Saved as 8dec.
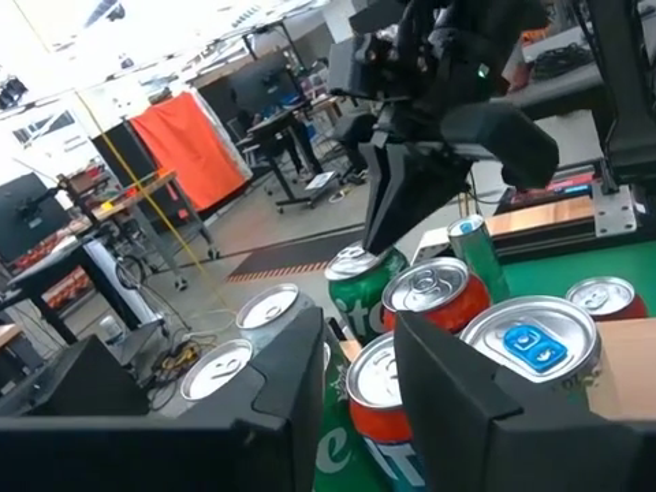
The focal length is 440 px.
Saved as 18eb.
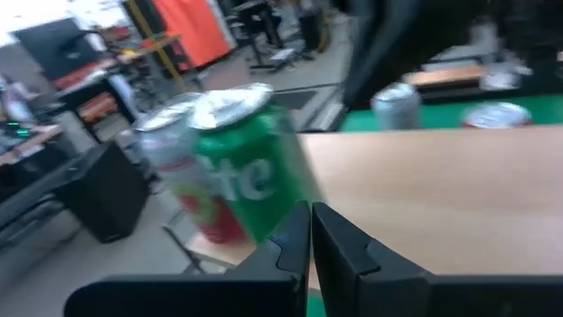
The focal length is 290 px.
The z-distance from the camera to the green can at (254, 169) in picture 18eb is 0.17 m.
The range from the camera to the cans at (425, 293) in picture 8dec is 0.26 m.
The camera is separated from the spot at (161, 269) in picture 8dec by 4.47 m.
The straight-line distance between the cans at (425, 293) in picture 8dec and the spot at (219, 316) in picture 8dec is 3.12 m.
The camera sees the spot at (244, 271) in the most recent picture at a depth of 0.06 m.
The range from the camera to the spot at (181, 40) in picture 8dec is 4.89 m.
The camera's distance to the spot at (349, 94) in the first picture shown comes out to 0.27 m.
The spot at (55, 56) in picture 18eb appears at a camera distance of 2.53 m.
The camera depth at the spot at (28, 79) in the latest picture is 3.53 m.
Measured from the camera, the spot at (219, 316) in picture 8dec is 3.22 m away.
